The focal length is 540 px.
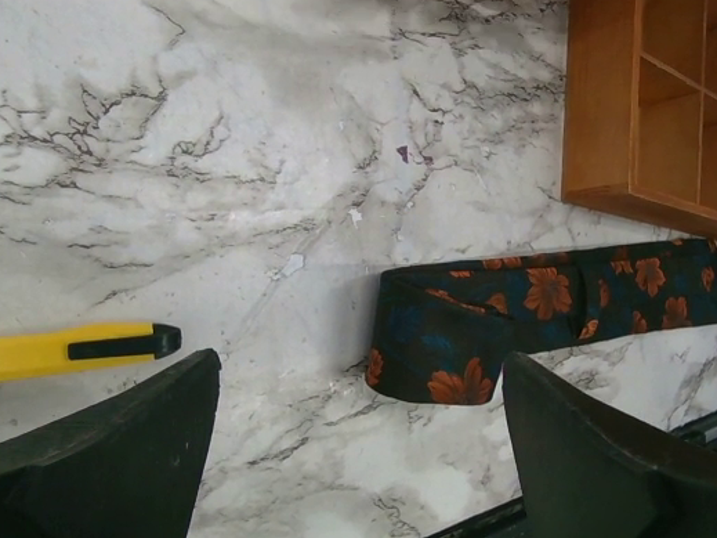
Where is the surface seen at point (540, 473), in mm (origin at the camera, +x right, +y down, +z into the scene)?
(38, 43, 110)

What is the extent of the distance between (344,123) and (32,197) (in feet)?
0.450

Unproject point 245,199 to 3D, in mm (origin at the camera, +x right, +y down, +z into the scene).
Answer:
(-49, -30, 238)

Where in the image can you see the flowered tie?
(546, 303)

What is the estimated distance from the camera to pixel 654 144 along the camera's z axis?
15.31 inches

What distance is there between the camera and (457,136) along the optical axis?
12.11 inches

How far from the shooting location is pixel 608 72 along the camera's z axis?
0.336 metres

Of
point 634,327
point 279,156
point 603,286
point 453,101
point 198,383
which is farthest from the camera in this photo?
point 634,327

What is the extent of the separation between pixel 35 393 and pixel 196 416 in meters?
0.099

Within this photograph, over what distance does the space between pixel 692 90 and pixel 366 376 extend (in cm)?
31.1

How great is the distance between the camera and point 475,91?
316 millimetres

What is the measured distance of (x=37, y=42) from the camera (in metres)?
0.198

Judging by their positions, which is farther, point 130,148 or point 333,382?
point 333,382

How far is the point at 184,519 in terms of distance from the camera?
0.400 feet

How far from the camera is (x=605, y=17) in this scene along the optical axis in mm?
341

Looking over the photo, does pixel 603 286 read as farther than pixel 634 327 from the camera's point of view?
No

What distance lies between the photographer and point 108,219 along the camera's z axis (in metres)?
0.209

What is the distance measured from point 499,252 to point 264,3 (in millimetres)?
184
